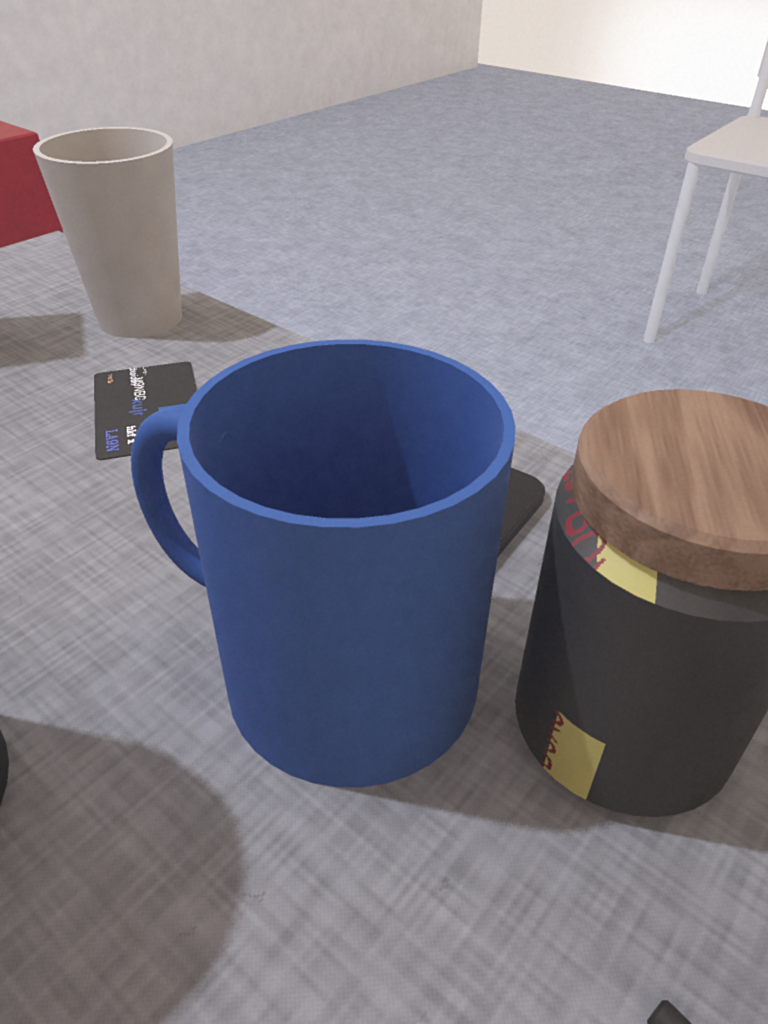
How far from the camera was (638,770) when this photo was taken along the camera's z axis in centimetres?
21.0

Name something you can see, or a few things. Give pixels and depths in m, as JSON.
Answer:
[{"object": "cup", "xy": [119, 223], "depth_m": 0.413}, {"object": "mug", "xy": [340, 597], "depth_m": 0.182}]

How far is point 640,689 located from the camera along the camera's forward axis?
0.191 m

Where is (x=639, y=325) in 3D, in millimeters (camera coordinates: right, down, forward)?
(680, -497, 2019)

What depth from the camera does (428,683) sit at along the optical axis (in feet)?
0.700

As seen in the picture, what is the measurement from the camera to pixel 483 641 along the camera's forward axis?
23.7cm

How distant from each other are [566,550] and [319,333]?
184.4cm

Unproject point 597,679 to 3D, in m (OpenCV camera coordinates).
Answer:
(0.056, 0.044, 0.198)

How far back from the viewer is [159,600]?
0.973 ft

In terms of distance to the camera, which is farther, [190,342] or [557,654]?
[190,342]

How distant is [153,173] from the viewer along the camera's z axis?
0.407m

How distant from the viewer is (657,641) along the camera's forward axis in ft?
0.587

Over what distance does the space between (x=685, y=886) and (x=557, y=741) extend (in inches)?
2.05

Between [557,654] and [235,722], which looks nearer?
[557,654]

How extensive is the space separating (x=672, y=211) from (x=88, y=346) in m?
2.744

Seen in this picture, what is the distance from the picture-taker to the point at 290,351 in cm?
22.9

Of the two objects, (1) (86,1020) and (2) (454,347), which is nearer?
(1) (86,1020)

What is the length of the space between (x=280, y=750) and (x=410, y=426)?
110mm
